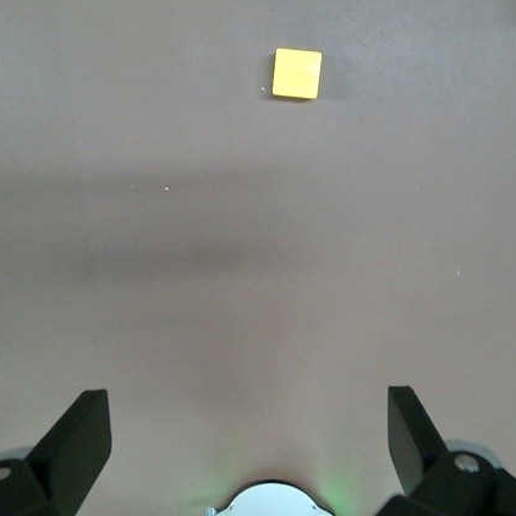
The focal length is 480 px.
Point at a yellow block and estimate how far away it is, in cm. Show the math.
Location: (298, 75)
Opposite edges: (294, 100), (298, 48)
Span in the image = √((298 − 294)² + (100 − 48)²) = 52 px
Real span ≈ 5.4 cm
Distance from the camera = focal length × real span / span in the image = 480 × 5.4 / 52 = 49.8 cm
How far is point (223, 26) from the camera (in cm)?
54.6
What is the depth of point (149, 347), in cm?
65.8
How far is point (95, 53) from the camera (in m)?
0.558
